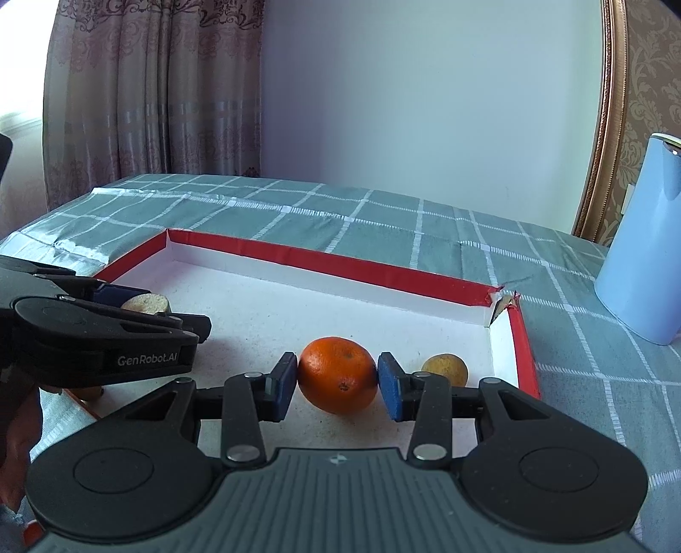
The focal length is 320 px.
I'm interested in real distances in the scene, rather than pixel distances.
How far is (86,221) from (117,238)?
0.437 feet

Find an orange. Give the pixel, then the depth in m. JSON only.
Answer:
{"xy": [337, 374], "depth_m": 0.128}

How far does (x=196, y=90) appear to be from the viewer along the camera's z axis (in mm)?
874

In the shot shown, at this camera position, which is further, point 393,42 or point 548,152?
point 393,42

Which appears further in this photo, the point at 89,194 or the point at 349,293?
the point at 89,194

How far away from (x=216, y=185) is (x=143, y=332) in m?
0.50

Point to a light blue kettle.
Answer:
[643, 255]

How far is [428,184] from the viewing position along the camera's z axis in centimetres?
99.9

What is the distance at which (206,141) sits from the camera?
1088 millimetres

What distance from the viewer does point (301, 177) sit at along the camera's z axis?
123.8 cm

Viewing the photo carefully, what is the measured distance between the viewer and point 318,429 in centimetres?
16.2

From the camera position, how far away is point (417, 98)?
2.892 ft

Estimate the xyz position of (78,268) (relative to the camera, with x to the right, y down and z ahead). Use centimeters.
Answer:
(-30.0, -1.8, 27.8)

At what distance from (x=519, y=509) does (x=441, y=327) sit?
20.8 centimetres

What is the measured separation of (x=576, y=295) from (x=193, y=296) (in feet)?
1.35

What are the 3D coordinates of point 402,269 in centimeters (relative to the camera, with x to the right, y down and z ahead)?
(5.1, -1.1, 24.5)

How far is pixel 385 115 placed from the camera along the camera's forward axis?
96.1 centimetres

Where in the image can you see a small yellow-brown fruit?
(445, 369)

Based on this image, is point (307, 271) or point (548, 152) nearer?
point (307, 271)

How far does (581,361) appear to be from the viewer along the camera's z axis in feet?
0.69
